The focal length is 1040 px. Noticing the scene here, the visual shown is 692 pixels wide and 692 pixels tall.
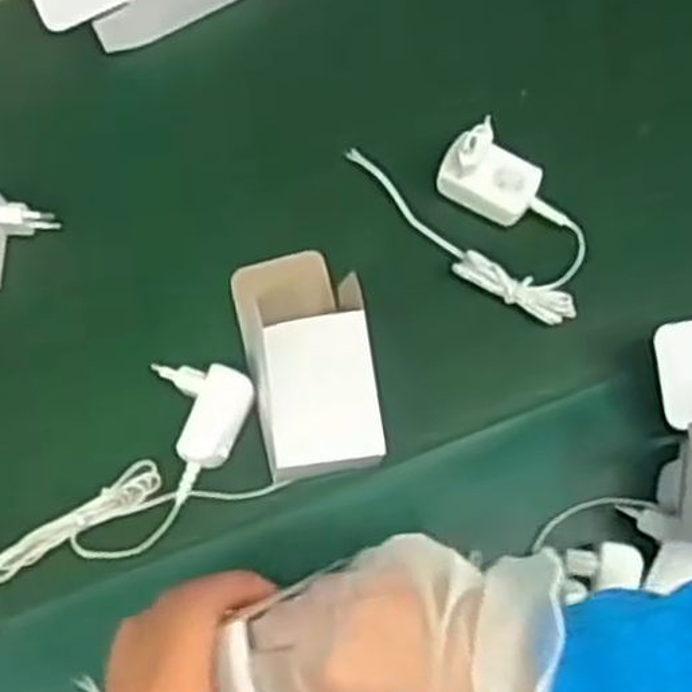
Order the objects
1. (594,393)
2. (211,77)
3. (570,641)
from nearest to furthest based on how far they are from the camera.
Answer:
(570,641)
(594,393)
(211,77)

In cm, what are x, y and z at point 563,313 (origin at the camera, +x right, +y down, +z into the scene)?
(13.6, -2.0, 64.9)

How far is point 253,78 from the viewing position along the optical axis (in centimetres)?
78.8

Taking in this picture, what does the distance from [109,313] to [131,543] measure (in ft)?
0.844

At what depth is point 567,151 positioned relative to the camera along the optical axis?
2.311ft

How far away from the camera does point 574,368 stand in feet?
2.331

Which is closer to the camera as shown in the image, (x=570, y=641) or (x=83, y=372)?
(x=570, y=641)

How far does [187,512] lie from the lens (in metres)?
0.623

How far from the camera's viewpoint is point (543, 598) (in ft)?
1.162

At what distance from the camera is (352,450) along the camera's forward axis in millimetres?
611

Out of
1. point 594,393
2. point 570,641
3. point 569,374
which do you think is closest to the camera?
point 570,641

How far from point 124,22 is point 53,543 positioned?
0.344 m

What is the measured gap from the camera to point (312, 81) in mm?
781

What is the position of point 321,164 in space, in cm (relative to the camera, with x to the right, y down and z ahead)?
(-1.8, -13.7, 79.3)

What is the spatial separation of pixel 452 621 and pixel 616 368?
1.248ft

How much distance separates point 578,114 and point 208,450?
33.3 cm

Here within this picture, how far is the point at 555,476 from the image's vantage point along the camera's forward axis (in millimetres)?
645

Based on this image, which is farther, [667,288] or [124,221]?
[124,221]

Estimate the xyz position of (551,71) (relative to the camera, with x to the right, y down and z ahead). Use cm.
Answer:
(14.0, -18.6, 71.1)

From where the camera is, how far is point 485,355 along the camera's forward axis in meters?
0.759

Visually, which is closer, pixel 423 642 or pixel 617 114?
pixel 423 642

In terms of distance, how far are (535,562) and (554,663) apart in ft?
0.136

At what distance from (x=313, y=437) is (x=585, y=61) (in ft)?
1.042
